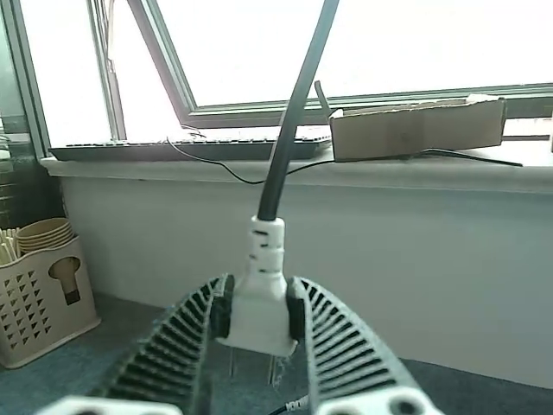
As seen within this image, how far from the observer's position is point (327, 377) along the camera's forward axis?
0.277ft

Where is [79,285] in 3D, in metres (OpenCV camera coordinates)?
(-0.319, 0.120, 0.604)

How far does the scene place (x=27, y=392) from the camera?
1.585 ft

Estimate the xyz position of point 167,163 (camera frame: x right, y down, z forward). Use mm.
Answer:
(-167, -62, 549)

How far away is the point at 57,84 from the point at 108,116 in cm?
10.5

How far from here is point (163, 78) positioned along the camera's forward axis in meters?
0.848

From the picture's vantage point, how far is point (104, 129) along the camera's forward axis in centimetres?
76.4

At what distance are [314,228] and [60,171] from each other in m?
0.437

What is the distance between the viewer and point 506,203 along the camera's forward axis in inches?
16.58

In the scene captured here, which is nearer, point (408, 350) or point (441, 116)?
point (441, 116)

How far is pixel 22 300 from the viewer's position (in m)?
0.536

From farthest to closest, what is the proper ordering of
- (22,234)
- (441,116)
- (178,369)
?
(22,234), (441,116), (178,369)

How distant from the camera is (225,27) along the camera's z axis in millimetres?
805

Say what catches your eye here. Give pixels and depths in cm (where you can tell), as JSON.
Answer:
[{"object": "wall", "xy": [449, 260], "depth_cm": 46.1}, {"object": "white plug", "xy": [257, 319], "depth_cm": 11.9}, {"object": "window", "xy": [363, 44]}]

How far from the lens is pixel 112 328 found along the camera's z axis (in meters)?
0.614

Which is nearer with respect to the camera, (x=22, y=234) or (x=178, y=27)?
(x=22, y=234)

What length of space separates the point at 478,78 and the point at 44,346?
2.648 feet

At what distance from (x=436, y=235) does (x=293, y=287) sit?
1.247 feet
